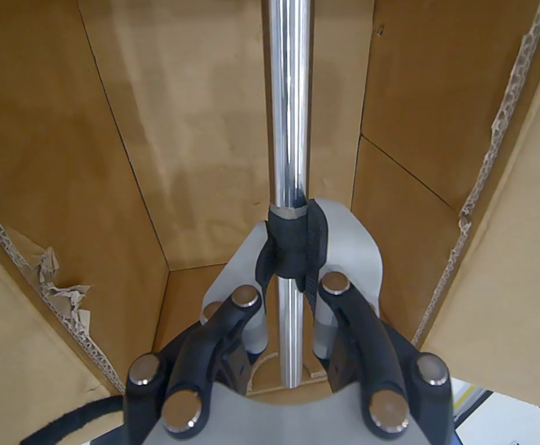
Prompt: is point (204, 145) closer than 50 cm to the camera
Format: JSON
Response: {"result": true}

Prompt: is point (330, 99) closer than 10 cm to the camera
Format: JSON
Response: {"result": false}

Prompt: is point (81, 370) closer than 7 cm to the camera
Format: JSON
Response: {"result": false}

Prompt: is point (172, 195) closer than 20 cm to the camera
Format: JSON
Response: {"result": false}

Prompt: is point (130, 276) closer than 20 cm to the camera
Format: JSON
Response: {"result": false}

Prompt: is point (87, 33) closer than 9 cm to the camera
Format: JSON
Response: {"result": false}

